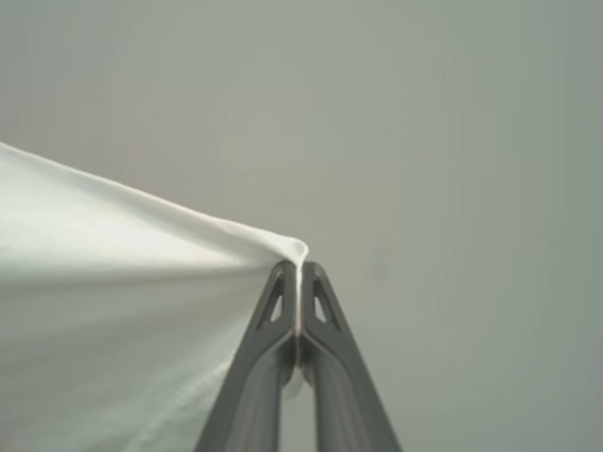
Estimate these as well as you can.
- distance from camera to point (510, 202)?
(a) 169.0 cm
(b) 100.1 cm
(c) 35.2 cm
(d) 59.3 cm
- c
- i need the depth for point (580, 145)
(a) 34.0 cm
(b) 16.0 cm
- a
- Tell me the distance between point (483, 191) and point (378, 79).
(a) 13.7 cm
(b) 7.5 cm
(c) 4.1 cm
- a
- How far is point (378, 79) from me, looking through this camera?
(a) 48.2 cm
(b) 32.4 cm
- b
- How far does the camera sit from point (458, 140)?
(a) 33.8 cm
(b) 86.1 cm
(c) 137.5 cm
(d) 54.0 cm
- a
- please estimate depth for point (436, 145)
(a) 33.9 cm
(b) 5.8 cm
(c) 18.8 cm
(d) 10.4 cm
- a
